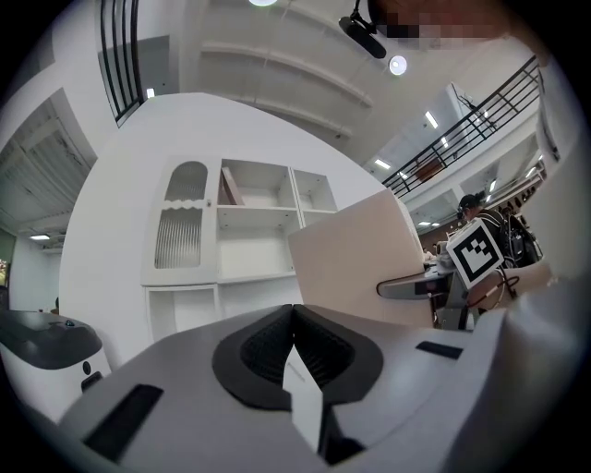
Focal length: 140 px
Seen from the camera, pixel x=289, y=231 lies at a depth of 818 millimeters.
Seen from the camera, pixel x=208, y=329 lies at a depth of 64 millimeters.
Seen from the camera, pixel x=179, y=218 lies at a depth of 466 millimeters.
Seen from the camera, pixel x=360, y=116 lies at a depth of 3693 millimeters.
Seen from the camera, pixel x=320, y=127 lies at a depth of 4062 millimeters.
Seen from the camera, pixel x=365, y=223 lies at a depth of 232 millimeters.
